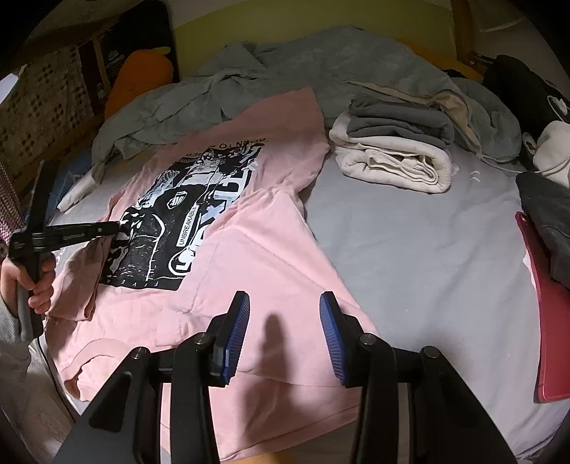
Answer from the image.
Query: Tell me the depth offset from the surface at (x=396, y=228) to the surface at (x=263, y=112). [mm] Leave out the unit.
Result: 248
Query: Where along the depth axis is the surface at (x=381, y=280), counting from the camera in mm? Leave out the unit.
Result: 160
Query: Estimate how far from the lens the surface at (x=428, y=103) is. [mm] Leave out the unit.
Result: 327
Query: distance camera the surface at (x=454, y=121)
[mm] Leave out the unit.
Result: 283
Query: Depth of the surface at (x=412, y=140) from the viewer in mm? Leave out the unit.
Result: 215
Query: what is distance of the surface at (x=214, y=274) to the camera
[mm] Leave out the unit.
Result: 182
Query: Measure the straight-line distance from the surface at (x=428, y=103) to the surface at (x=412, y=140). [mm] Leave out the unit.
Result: 257
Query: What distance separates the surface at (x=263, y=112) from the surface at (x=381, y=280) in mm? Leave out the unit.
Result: 450
